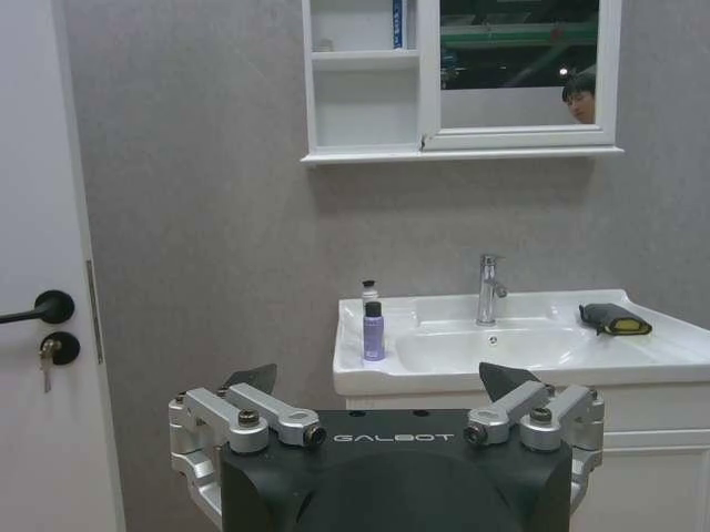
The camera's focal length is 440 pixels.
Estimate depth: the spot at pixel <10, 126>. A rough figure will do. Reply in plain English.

Its depth is about 0.59 metres.

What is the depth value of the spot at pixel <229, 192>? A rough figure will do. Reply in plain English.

Around 1.13 metres.

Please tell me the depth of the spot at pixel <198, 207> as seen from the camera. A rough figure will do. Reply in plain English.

1.13 metres from the camera.

